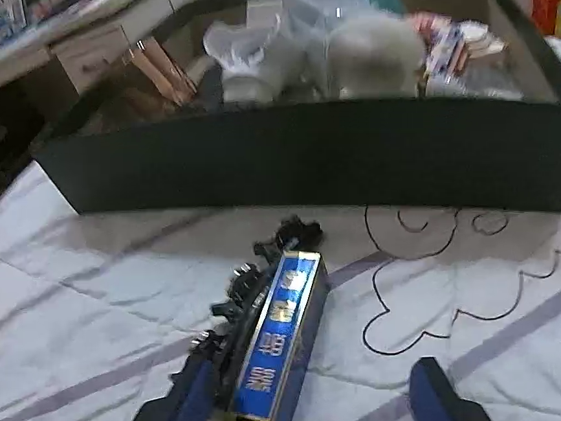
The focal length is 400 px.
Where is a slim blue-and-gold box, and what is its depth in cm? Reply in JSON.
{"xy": [272, 375], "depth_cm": 12.1}
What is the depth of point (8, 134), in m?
1.369
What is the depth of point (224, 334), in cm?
14.7
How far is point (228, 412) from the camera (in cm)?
11.6
